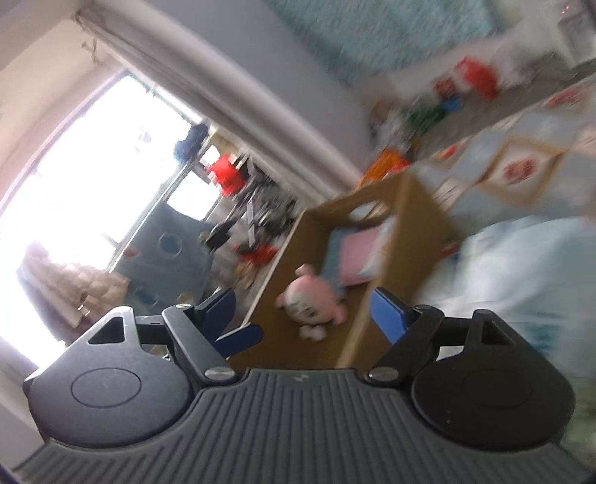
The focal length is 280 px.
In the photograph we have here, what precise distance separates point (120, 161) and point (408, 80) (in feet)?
9.105

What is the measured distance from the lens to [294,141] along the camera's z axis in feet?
6.090

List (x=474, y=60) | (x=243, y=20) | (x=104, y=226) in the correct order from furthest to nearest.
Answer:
(x=104, y=226)
(x=243, y=20)
(x=474, y=60)

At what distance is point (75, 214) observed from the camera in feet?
6.910

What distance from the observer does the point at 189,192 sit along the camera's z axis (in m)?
2.900

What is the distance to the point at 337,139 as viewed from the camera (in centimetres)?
176.9

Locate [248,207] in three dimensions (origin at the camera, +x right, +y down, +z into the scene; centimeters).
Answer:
(-49.4, -24.0, 251.4)

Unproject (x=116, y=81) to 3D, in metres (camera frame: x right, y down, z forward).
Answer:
(-2.140, -1.752, 2.320)

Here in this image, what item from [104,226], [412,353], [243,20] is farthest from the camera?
[104,226]

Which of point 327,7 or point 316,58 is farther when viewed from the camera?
point 316,58

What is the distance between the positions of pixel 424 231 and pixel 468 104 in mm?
1573

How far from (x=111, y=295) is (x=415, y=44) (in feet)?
9.049

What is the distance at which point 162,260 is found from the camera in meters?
2.419

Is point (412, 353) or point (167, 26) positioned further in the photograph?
point (167, 26)

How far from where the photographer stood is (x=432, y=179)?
0.537m

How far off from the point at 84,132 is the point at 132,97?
67.8 cm

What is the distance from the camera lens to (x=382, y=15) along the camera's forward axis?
1.265m

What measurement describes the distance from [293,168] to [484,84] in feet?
4.681

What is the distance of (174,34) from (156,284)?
2112 mm

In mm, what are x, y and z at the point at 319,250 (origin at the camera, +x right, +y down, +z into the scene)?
(36, 36, 583)

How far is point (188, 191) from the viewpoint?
2894mm

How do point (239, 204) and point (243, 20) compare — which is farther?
point (239, 204)

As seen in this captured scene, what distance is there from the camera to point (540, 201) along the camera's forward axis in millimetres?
293
